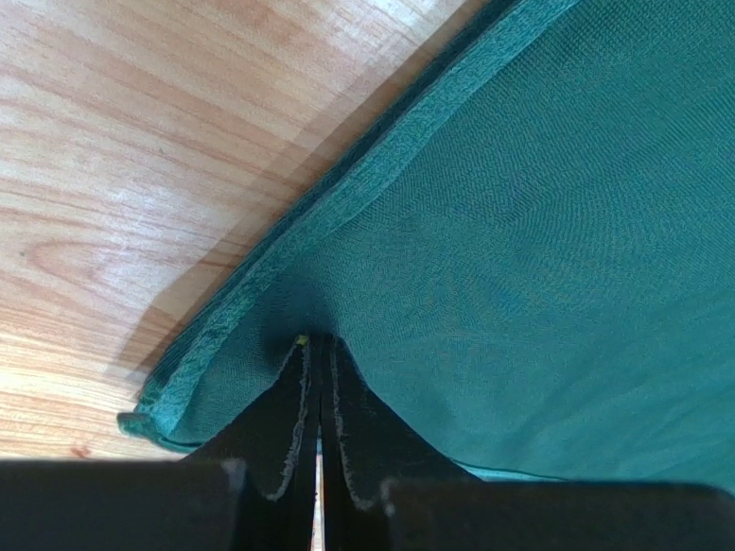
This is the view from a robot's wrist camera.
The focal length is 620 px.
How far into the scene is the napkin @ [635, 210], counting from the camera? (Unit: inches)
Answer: 5.5 inches from the camera.
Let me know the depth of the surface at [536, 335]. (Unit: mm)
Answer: Close to 173 millimeters.
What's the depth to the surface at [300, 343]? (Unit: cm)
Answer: The depth is 13.5 centimeters.
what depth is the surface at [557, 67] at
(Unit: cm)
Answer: Roughly 10.4 centimeters.
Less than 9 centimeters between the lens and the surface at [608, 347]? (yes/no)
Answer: No
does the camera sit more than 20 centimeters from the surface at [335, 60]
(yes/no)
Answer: No
